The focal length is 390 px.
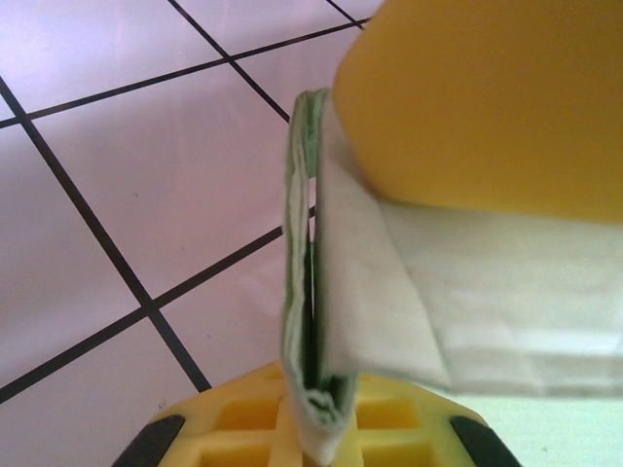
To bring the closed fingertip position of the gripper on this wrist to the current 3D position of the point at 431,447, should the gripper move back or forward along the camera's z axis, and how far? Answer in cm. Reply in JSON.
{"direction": "back", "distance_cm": 3.5}

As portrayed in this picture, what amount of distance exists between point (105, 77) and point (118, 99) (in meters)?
0.02

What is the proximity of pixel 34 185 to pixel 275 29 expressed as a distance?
159 mm

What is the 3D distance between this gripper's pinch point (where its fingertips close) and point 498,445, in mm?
45

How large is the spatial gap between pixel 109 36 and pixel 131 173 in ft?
0.30

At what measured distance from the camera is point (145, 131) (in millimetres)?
166

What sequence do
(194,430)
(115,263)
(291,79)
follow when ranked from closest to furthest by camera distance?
1. (194,430)
2. (115,263)
3. (291,79)

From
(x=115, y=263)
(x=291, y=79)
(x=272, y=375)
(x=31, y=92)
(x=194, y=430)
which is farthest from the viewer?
(x=291, y=79)

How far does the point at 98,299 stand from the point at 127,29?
0.15 meters

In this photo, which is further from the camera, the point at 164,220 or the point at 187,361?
the point at 164,220

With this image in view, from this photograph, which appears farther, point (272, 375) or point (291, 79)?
point (291, 79)

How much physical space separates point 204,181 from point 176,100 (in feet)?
0.16

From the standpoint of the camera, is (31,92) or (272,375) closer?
(272,375)

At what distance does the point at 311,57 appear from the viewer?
221mm

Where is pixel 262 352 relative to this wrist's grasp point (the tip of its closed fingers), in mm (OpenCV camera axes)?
(-17, 5, 34)

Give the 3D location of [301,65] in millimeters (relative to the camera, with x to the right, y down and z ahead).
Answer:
(-5, -95, 215)

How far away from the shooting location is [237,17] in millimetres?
227

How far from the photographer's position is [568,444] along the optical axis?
0.428 ft

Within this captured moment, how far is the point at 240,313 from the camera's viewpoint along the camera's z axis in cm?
13.3

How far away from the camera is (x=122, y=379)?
11.4 cm

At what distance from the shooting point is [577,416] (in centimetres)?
13.7

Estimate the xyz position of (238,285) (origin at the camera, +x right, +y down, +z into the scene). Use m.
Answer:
(-0.026, 0.018, 0.138)

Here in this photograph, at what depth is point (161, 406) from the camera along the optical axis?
0.11 metres

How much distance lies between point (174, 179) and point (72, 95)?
6.4cm

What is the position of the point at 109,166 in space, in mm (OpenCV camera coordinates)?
(-80, -27, 153)

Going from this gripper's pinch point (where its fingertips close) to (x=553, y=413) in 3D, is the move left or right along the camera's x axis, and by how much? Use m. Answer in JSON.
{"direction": "right", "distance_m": 0.085}

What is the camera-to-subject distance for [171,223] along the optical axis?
5.74 inches
